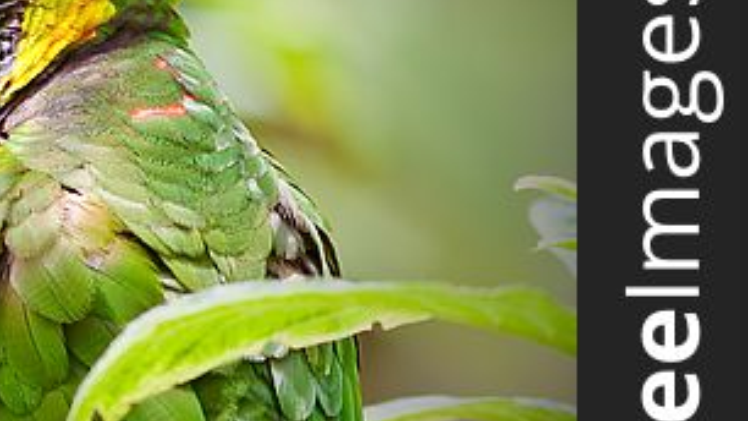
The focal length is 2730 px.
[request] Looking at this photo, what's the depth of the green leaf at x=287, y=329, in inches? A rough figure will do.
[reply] 18
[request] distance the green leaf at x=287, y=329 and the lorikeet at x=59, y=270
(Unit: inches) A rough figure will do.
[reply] 4
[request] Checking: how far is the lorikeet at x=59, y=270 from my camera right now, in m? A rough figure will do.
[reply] 0.55
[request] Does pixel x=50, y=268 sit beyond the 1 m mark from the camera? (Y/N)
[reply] N.
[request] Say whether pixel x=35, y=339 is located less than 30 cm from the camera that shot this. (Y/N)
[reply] N.
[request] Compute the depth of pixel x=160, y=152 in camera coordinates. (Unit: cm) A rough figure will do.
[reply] 57
